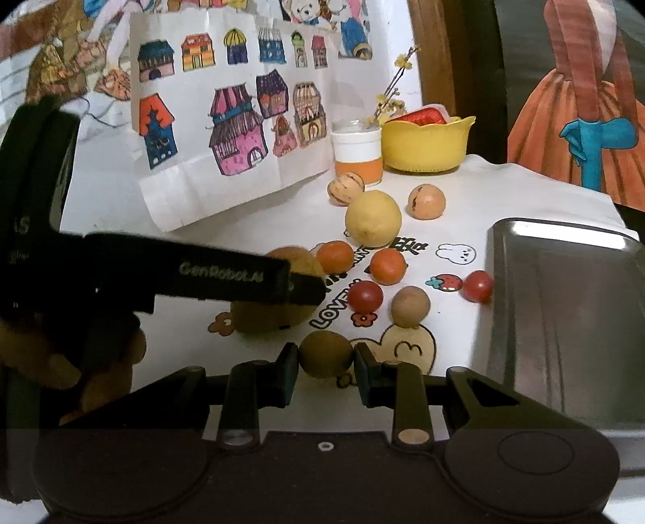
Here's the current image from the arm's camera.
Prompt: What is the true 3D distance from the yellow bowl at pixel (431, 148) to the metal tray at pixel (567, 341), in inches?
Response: 15

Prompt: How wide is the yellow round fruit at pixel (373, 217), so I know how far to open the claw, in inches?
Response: 2

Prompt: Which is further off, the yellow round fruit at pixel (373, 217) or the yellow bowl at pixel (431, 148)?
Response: yellow bowl

